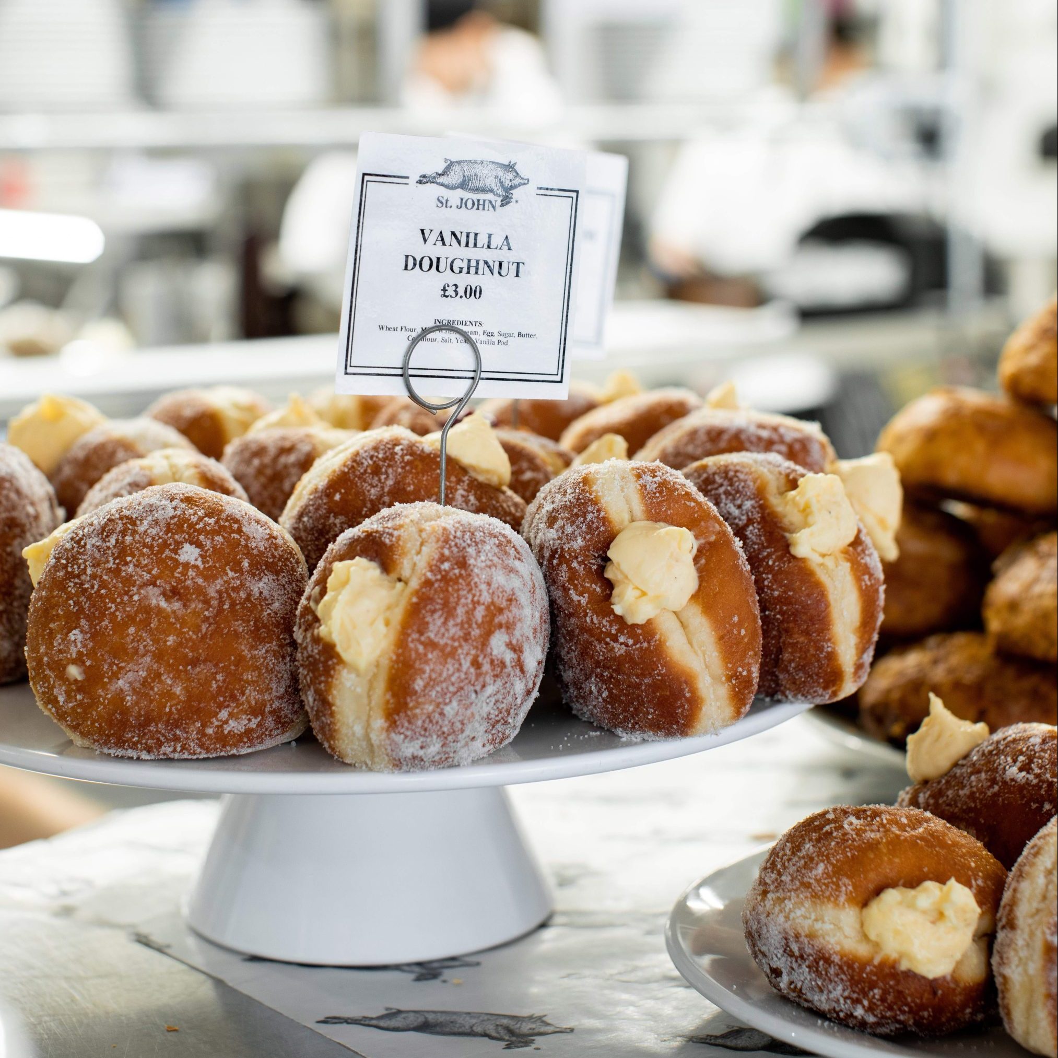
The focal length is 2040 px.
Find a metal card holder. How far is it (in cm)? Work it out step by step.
Pixel: (445, 404)
Edges: (441, 324), (443, 504)
Size in pixels = sqrt((443 - 441)^2 + (504 - 324)^2) = 180 px
True size ≈ 5.9 cm
Distance = focal length * true size / size in pixels = 2040 * 5.9 / 180 = 66.9 cm
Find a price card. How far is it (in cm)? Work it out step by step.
Pixel: (462, 266)
Edges: (431, 392), (492, 141)
Size in pixels = sqrt((492 - 431)^2 + (392 - 141)^2) = 258 px
True size ≈ 8.4 cm
Distance = focal length * true size / size in pixels = 2040 * 8.4 / 258 = 66.4 cm
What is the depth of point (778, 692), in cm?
68.4
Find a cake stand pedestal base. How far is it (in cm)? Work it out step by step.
Pixel: (368, 878)
Edges: (197, 881), (540, 872)
Size in pixels = sqrt((540 - 197)^2 + (881 - 872)^2) = 343 px
True size ≈ 11.9 cm
Distance = focal length * true size / size in pixels = 2040 * 11.9 / 343 = 70.8 cm
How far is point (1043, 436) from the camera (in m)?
0.857
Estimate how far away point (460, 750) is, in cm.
61.5
